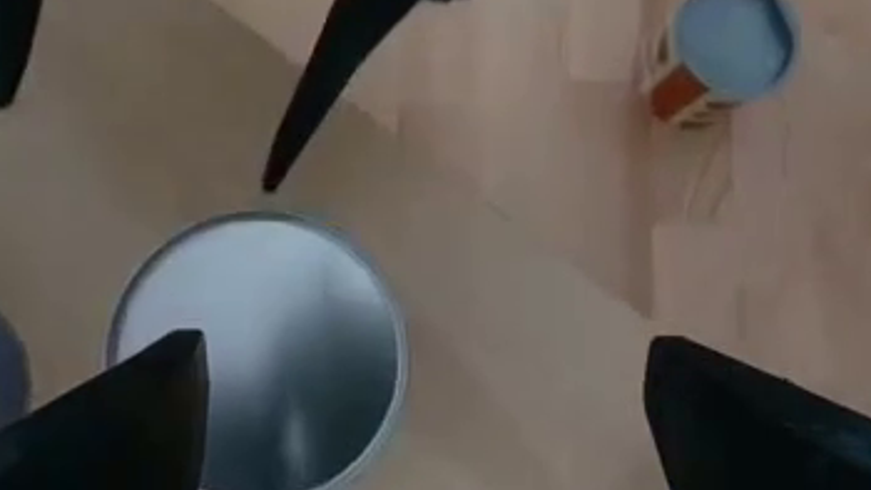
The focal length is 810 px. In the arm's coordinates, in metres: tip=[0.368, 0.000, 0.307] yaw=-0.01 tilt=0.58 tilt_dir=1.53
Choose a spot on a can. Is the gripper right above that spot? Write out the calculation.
Can: at (717, 58)
Spot straight below the gripper: (394, 409)
Offset right in the image ~ 0.166 m
Offset up in the image ~ 0.173 m
Image right, in the arm's axes = (cos(yaw), sin(yaw)) = (cos(-0.01), sin(-0.01)) = (1.000, -0.010)
Image up, in the arm's axes = (-sin(yaw), cos(yaw)) = (0.010, 1.000)
Move = offset right * image right + offset up * image up = 0.166 * (1.000, -0.010) + 0.173 * (0.010, 1.000) = (0.168, 0.171) m
New position = tip + move = (0.368, 0.000) + (0.168, 0.171) = (0.536, 0.171) m
Distance to move = sqrt(0.168**2 + 0.171**2) = 0.240 m
Lined up (within 0.02 m)? 0.240 >= 0.02, so no
